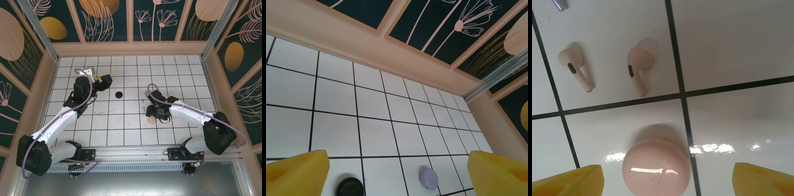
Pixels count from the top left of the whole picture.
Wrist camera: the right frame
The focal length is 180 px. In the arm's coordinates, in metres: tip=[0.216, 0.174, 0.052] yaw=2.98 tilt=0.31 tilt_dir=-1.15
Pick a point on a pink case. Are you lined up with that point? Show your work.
Pink case: at (656, 170)
Where the gripper would land: (675, 146)
Offset right in the picture ≈ -0.013 m
Offset up in the picture ≈ -0.016 m
Picture right, in the arm's axes = (cos(yaw), sin(yaw)) = (cos(2.98), sin(2.98)) = (-0.987, 0.161)
Picture up, in the arm's axes = (-sin(yaw), cos(yaw)) = (-0.161, -0.987)
Move = offset right × picture right + offset up × picture up = -0.013 × (-0.987, 0.161) + (-0.016) × (-0.161, -0.987) = (0.015, 0.014) m
Target = tip + move = (0.216, 0.174) + (0.015, 0.014) = (0.231, 0.188) m
Distance to move = √(0.015² + 0.014²) = 0.021 m
Lined up (within 0.02 m)? 0.021 ≥ 0.02, so no
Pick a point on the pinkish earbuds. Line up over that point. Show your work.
Pinkish earbuds: at (640, 63)
Where the gripper would land: (675, 146)
Offset right in the picture ≈ -0.023 m
Offset up in the picture ≈ 0.056 m
Picture right, in the arm's axes = (cos(yaw), sin(yaw)) = (cos(2.98), sin(2.98)) = (-0.987, 0.161)
Picture up, in the arm's axes = (-sin(yaw), cos(yaw)) = (-0.161, -0.987)
Move = offset right × picture right + offset up × picture up = -0.023 × (-0.987, 0.161) + 0.056 × (-0.161, -0.987) = (0.014, -0.059) m
Target = tip + move = (0.216, 0.174) + (0.014, -0.059) = (0.230, 0.115) m
Distance to move = √(0.014² + (-0.059)²) = 0.061 m
Lined up to begin with (within 0.02 m)? 0.061 ≥ 0.02, so no
